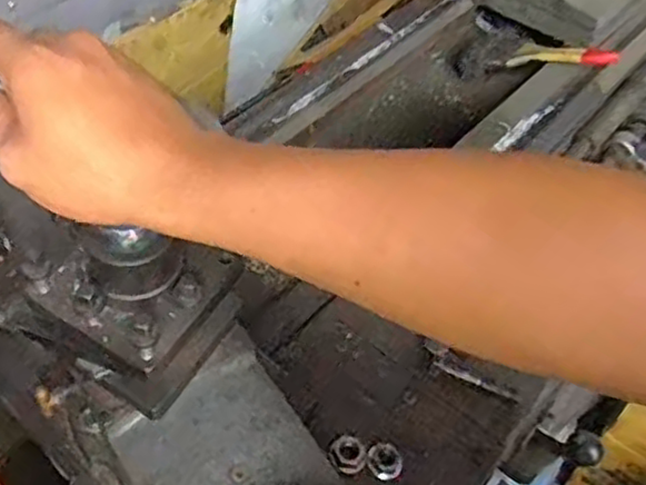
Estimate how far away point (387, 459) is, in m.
0.516
